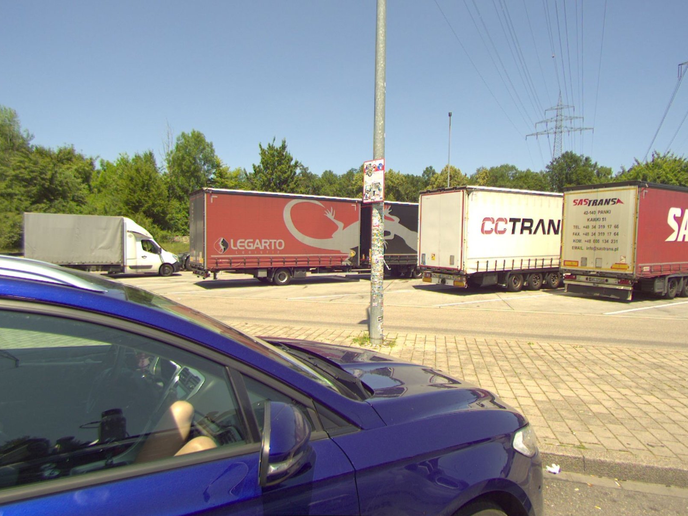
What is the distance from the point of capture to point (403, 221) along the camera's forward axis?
23028 millimetres

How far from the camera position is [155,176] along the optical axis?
118 feet

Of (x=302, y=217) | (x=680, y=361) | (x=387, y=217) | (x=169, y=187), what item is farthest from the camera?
(x=169, y=187)

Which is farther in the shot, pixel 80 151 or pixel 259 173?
pixel 80 151

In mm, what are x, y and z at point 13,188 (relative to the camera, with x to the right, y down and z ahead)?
(-27802, -5571, 34199)

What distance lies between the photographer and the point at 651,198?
15390mm

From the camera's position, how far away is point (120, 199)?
3702cm

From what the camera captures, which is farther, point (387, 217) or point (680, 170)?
point (680, 170)

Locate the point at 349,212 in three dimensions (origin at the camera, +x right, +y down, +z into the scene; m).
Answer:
(0.22, -2.14, 20.91)

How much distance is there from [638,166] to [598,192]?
2881cm

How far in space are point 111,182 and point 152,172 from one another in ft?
14.0

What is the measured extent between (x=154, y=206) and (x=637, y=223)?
3393 cm

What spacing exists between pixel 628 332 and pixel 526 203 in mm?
10146

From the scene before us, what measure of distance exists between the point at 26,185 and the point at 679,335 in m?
42.7

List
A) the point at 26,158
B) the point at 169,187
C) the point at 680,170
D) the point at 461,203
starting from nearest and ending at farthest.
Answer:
the point at 461,203 < the point at 26,158 < the point at 680,170 < the point at 169,187

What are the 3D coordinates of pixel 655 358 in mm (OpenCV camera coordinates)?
(4263, 1323, 6035)

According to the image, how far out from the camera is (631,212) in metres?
14.7

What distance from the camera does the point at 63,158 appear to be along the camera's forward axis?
4306 centimetres

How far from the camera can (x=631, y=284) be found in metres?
19.8

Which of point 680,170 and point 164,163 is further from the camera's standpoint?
point 164,163

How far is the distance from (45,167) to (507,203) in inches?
1492

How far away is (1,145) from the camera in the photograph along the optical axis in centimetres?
3889

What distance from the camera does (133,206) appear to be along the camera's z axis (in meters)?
36.0
